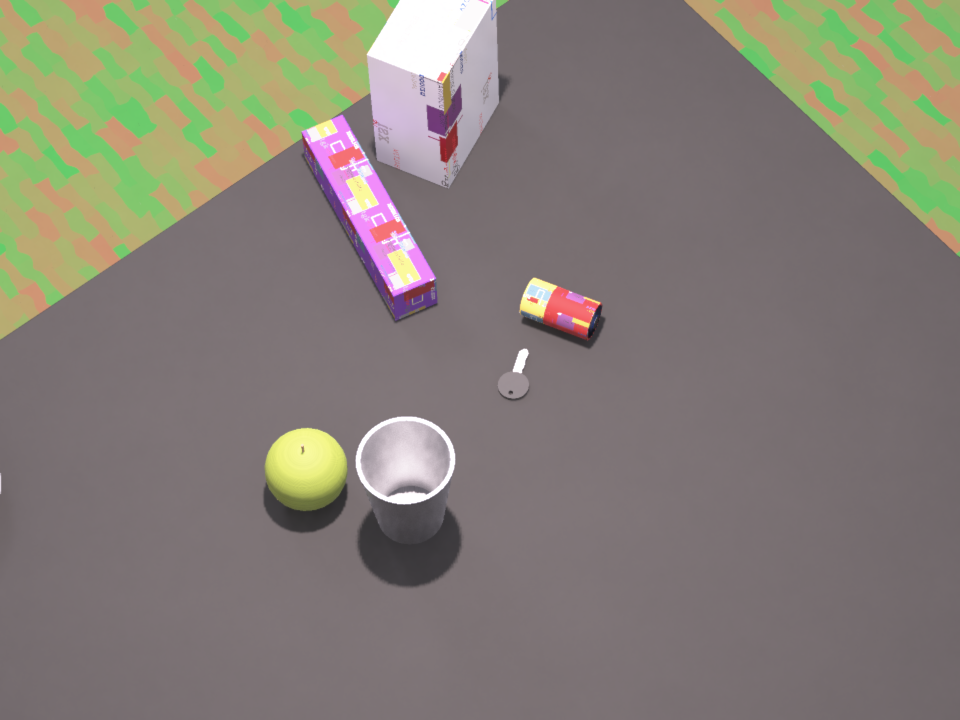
To fit around the box at (369,217), the fingers should spread 5 cm.
To fit around the battery at (560,309), the fingers should spread 3 cm.
The maximum extent of the battery at (560,309) is roughly 7 cm.
The distance from the camera to the battery at (560,309) is 238 cm.
Between the cup at (407,477) and the battery at (560,309), the distance is 19 cm.
